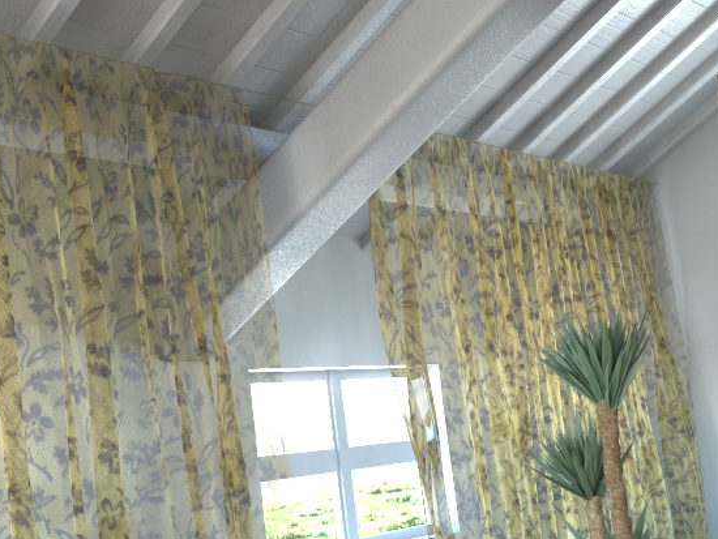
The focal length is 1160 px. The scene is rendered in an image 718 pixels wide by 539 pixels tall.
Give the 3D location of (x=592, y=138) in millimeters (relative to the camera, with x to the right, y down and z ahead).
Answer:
(1273, -714, 6338)

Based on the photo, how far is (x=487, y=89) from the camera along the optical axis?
552 centimetres

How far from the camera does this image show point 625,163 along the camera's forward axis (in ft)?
22.9

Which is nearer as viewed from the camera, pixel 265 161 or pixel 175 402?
pixel 265 161

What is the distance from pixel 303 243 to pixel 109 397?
8.53 m

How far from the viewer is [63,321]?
28.9 ft

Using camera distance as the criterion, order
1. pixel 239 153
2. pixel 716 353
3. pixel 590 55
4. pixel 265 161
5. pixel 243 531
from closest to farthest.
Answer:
pixel 265 161 → pixel 590 55 → pixel 716 353 → pixel 239 153 → pixel 243 531

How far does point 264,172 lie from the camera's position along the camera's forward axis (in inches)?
181

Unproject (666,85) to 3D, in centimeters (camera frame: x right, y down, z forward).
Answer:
(169, -101, 636)

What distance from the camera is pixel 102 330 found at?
13.1 metres

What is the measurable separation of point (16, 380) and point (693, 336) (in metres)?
7.62

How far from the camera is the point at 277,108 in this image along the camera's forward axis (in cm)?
483

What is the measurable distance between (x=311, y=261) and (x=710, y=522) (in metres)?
2.88

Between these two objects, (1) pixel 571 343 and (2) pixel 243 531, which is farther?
(2) pixel 243 531

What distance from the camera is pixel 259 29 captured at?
14.2ft

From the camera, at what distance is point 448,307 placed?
1141 centimetres

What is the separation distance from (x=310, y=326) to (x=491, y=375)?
1079cm

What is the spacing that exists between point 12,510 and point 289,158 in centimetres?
742

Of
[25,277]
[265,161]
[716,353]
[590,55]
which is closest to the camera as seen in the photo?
[265,161]

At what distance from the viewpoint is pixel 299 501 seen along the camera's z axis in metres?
5.68

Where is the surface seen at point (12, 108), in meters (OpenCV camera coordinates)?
(-2.65, -1.23, 8.83)

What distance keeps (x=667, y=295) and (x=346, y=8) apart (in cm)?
1047
